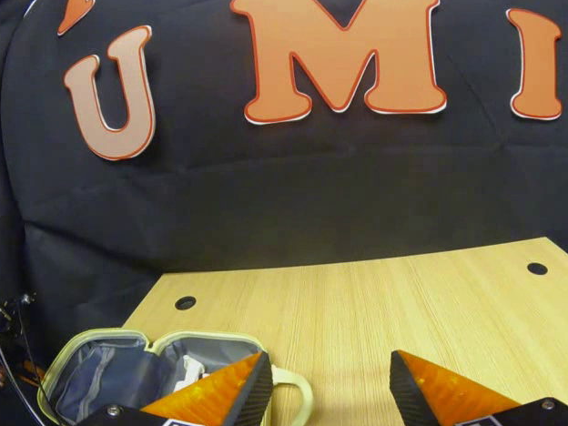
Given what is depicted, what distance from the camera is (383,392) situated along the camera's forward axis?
35.1 centimetres

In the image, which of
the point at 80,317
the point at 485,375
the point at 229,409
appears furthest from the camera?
the point at 80,317

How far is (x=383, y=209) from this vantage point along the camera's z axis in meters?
0.585

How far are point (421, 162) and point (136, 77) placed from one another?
1.891ft

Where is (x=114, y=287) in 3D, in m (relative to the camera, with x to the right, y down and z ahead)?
(-0.445, 0.197, 0.664)

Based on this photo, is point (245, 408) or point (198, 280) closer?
point (245, 408)

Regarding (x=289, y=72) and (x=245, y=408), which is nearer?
(x=245, y=408)

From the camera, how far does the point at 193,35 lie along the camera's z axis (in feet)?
1.409

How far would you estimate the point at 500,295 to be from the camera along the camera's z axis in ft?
1.587

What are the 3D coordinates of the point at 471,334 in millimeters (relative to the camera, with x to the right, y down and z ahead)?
(337, 240, 421)

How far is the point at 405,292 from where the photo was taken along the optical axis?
563 millimetres

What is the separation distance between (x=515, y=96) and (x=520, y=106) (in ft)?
0.085

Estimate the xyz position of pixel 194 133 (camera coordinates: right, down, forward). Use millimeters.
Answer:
(-169, -173, 531)

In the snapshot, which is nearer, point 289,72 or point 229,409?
point 229,409

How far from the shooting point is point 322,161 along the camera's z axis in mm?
540

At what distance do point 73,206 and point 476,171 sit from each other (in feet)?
2.836

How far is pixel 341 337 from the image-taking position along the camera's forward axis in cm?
48.4

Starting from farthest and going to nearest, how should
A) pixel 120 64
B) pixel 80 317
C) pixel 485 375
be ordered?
pixel 80 317 > pixel 120 64 > pixel 485 375

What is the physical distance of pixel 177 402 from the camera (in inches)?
3.50

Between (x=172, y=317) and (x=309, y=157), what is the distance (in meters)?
0.479

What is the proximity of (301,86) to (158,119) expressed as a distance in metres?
0.273

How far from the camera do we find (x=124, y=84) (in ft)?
1.566

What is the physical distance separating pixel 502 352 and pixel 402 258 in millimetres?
353
